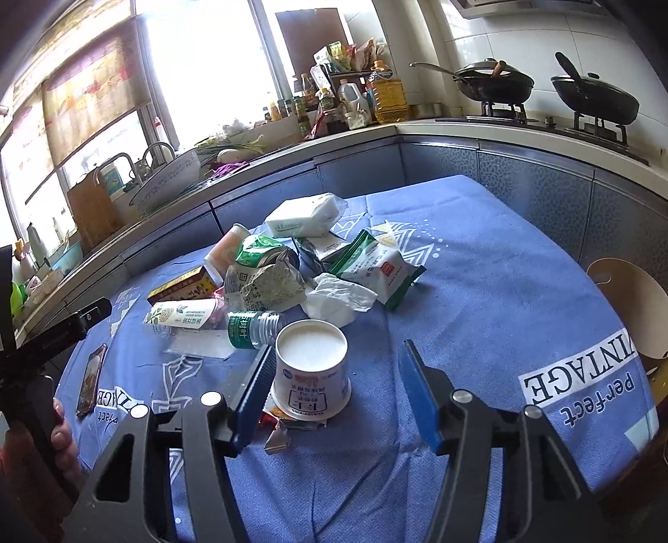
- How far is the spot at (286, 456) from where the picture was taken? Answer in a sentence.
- The range from the camera to the spot at (286, 456) is 0.170 metres.
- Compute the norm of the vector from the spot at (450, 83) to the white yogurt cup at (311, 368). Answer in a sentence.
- Taking depth into account, the spot at (450, 83) and the white yogurt cup at (311, 368) are 1.455 metres apart.
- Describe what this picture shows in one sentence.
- A black gripper reaches toward a pile of packaging and containers on a blue-covered table in a kitchen, with a long counter, windows and a stove behind it.
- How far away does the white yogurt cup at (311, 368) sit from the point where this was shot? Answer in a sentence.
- From the viewpoint of this photo, the white yogurt cup at (311, 368) is 0.163 metres away.
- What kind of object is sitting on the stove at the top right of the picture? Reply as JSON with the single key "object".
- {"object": "frying pan with a lid"}
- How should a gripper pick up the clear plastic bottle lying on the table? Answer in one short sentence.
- Grip it gently around its middle so the thin plastic isn't crushed.
